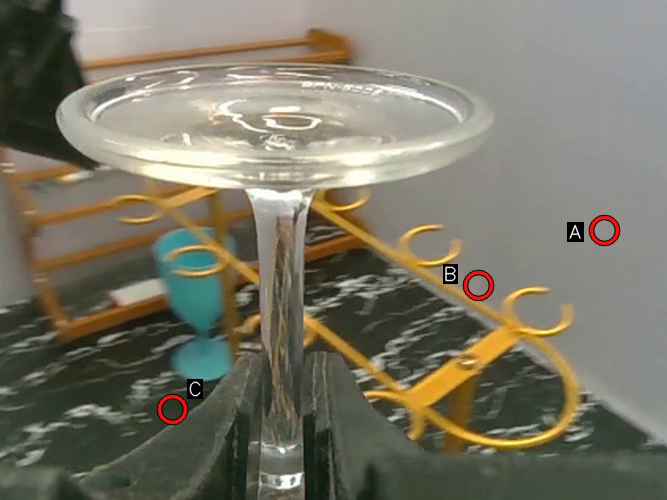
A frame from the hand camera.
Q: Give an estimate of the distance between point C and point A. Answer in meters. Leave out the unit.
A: 0.530
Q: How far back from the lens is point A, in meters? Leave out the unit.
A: 0.708
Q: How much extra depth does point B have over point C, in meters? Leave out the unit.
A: 0.179
